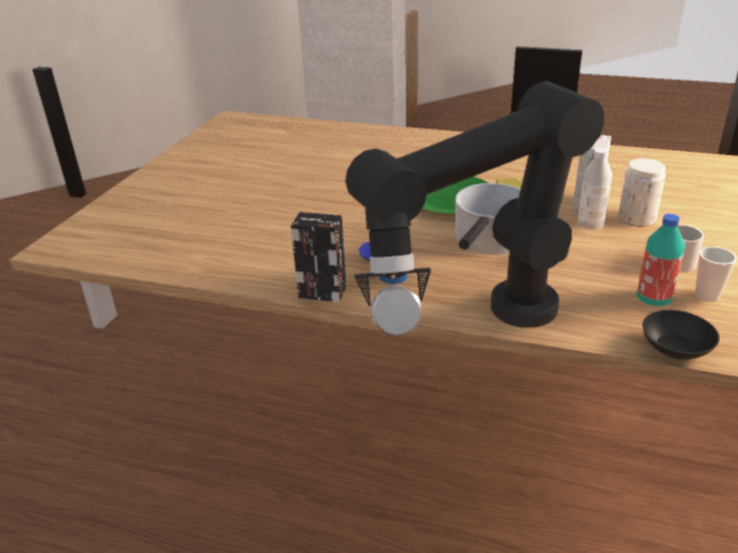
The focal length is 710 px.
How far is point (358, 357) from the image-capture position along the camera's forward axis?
265.2 cm

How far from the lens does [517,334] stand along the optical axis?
131.5cm

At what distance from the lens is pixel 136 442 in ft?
7.631

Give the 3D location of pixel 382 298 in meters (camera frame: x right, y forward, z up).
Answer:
(0.023, 1.190, -0.038)

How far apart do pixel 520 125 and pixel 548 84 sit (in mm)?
102

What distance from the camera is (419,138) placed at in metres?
2.150

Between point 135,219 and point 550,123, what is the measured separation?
1.075 m

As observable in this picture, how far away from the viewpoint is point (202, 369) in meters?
2.630

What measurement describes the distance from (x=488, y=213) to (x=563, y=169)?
0.494 meters

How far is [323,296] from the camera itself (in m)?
1.426

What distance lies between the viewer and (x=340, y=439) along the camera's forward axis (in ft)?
7.553

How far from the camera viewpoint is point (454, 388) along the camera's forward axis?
248.6 centimetres

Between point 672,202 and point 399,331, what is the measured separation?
936 mm

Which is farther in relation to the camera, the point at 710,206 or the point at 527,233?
the point at 710,206

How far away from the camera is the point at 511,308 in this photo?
4.353 feet

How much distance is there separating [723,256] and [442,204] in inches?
26.10

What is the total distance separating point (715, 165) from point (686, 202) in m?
0.269

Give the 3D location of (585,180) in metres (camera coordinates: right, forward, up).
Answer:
(0.493, 1.598, 0.220)

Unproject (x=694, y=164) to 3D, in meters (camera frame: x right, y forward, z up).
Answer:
(0.901, 1.931, 0.311)

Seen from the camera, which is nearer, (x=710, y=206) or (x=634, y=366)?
(x=634, y=366)
